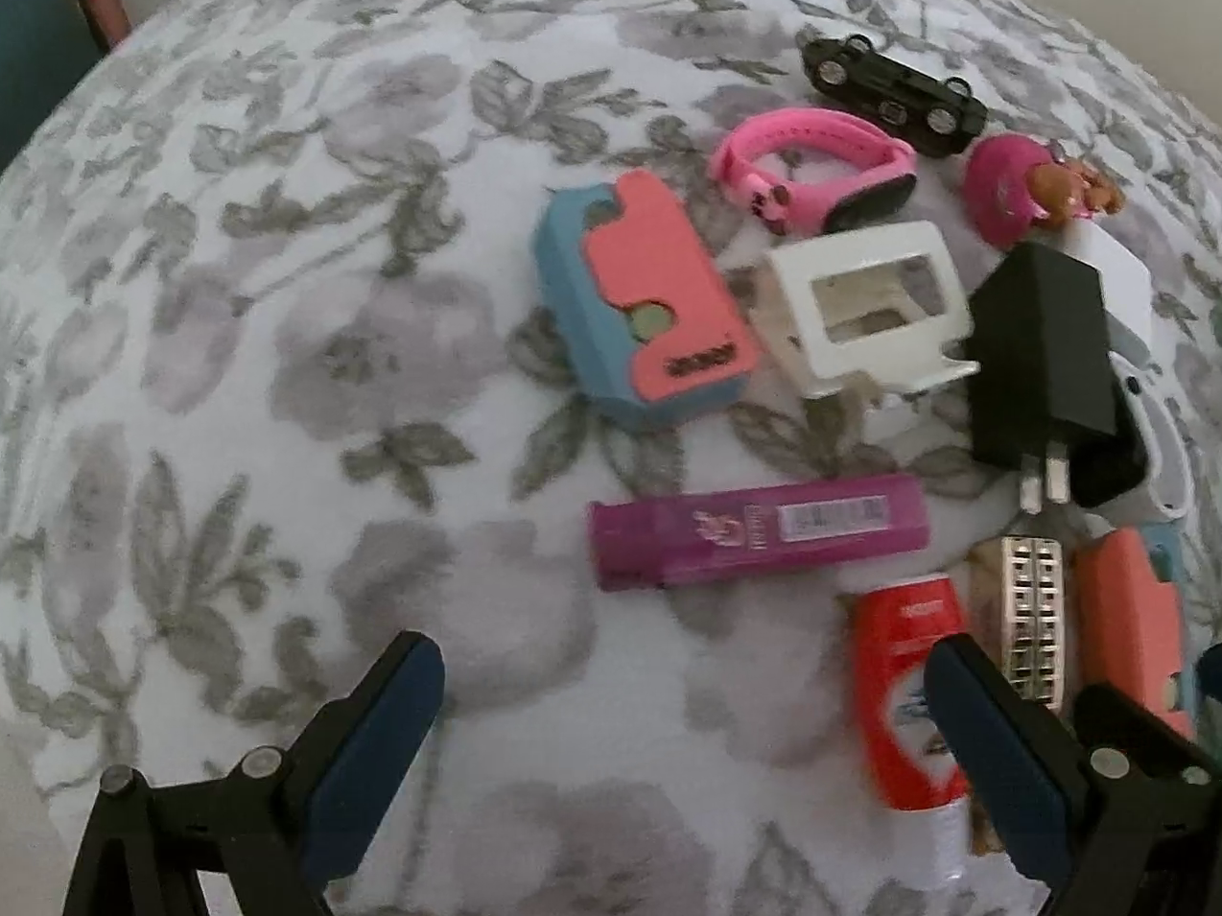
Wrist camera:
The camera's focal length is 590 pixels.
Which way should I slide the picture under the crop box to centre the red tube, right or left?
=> left
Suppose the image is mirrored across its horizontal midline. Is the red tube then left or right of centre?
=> right
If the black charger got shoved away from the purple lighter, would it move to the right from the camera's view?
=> yes
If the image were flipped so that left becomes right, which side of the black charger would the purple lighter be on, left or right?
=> right
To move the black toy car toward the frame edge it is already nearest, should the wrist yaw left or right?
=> left
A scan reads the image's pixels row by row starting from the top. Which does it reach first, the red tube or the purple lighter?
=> the purple lighter
